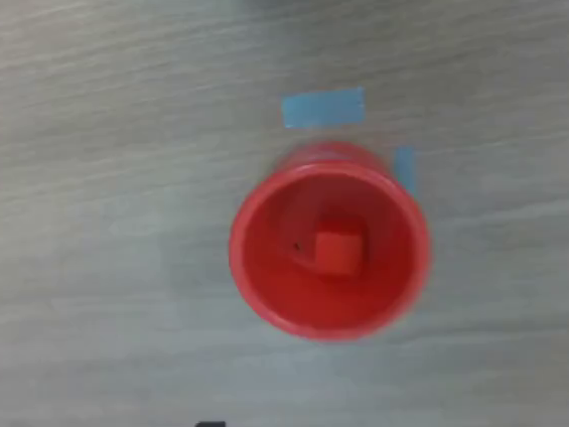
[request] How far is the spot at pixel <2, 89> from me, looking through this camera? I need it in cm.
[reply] That's 34.6 centimeters.
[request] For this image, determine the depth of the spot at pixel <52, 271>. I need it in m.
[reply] Close to 0.391 meters.
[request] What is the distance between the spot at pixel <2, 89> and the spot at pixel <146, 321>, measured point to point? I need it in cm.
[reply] They're about 16.5 centimeters apart.
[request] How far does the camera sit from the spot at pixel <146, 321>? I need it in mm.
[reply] Approximately 401 millimeters.
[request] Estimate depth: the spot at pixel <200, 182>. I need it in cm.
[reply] Roughly 36.0 centimeters.
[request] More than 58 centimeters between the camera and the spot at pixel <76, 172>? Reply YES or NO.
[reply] NO
